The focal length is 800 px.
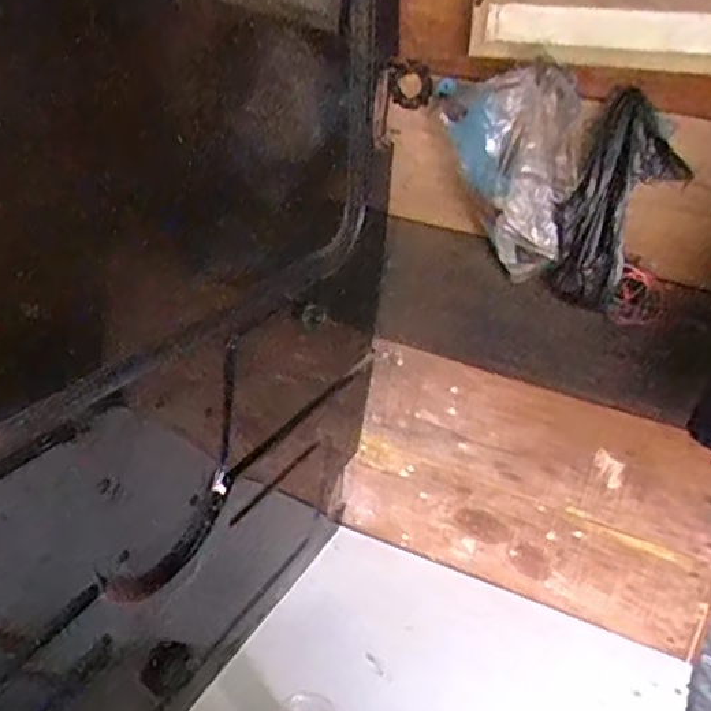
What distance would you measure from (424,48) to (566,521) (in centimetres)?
66.0

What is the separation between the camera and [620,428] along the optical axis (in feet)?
3.400

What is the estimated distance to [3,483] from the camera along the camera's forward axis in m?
0.823

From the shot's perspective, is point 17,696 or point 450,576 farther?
point 450,576

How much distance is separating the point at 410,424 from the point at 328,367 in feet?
0.486

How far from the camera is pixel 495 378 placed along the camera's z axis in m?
1.088

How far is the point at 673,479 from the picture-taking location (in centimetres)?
102.7

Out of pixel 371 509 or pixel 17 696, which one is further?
pixel 371 509

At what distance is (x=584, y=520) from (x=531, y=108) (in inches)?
22.06

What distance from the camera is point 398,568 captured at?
4.168 feet

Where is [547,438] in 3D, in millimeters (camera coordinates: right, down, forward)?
(260, 112, 1082)

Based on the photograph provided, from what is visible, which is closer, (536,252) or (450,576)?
(536,252)

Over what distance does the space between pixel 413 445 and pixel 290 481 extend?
0.222 m

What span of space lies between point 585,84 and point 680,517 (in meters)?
0.563

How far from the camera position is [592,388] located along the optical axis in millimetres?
1080

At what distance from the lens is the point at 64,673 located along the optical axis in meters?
0.853

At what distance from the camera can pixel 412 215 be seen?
1072 millimetres

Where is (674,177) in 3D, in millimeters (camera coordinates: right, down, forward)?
(359, -201, 904)

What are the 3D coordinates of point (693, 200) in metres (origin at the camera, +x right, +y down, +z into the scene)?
(0.387, -0.177, 0.918)

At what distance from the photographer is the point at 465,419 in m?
1.132

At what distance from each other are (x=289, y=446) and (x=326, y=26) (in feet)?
2.052

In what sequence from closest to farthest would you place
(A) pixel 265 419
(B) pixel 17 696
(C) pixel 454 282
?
(B) pixel 17 696
(C) pixel 454 282
(A) pixel 265 419

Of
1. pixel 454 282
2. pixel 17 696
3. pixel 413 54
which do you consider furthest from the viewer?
pixel 454 282
